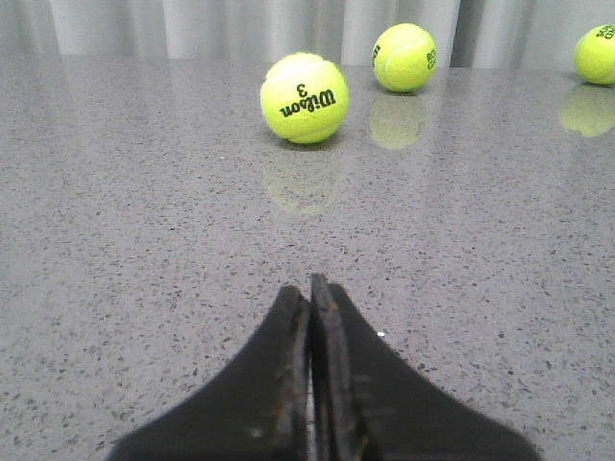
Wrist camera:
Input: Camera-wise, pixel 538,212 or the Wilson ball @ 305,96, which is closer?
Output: Pixel 538,212
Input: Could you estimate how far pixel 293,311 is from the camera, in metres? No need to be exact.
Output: 0.10 m
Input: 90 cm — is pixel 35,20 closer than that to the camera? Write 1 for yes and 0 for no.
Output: 1
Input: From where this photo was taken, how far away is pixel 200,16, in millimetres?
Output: 618 mm
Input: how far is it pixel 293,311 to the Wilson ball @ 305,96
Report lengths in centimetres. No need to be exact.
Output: 26 cm
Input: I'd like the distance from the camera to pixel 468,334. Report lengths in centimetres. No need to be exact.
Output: 20 cm
